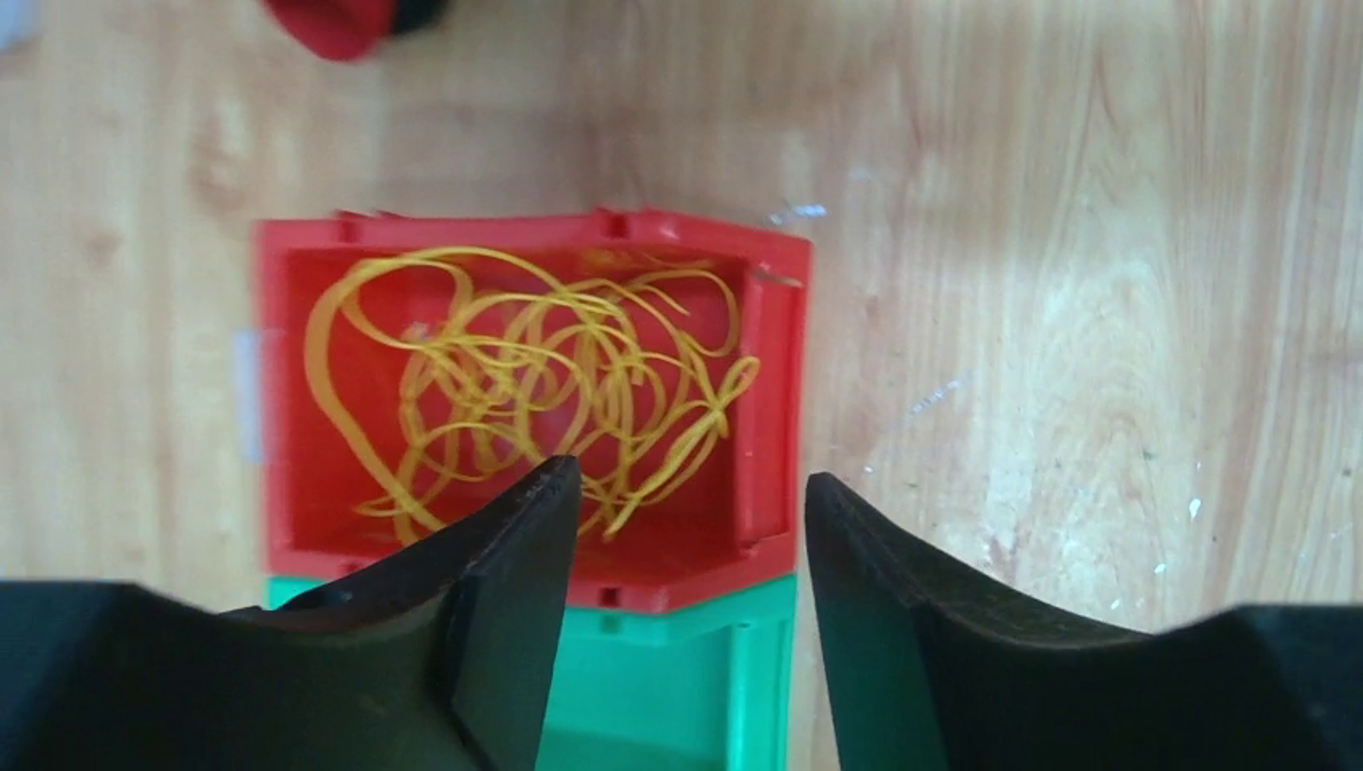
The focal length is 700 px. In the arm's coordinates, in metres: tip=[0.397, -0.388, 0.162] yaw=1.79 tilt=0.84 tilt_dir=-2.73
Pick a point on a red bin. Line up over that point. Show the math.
Red bin: at (780, 403)
Spot straight below the gripper: (748, 433)
Error right in the image ≈ 0.009 m
Error up in the image ≈ 0.010 m
Image right, in the arm's axes = (cos(yaw), sin(yaw)) = (cos(1.79), sin(1.79)) = (-0.217, 0.976)
Image up, in the arm's axes = (-sin(yaw), cos(yaw)) = (-0.976, -0.217)
Move = error right × image right + error up × image up = 0.009 × (-0.217, 0.976) + 0.010 × (-0.976, -0.217) = (-0.012, 0.007) m
New position = tip + move = (0.397, -0.388) + (-0.012, 0.007) = (0.385, -0.381) m
Length of the move = √((-0.012)² + 0.007²) = 0.014 m
Lined up before the move (within 0.02 m)? 0.014 < 0.02, so yes
